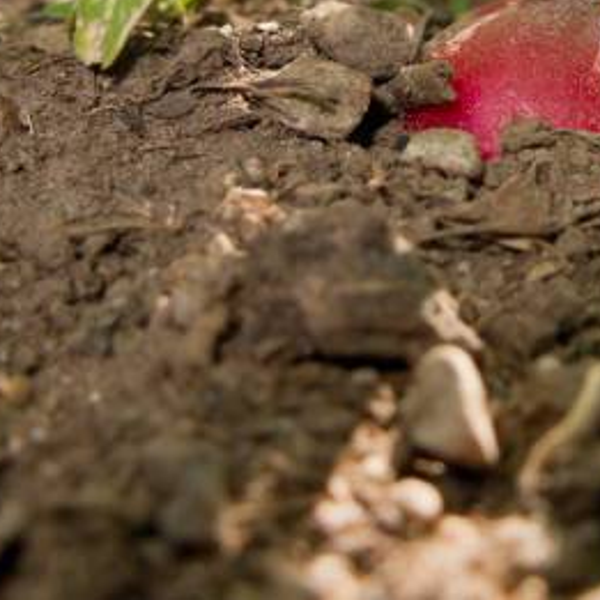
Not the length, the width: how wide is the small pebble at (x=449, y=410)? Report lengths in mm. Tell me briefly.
The small pebble at (x=449, y=410): about 8 mm.
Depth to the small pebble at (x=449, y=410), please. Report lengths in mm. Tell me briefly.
186 mm from the camera.
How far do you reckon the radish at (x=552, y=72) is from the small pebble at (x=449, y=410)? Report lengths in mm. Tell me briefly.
Somewhere around 57 mm.
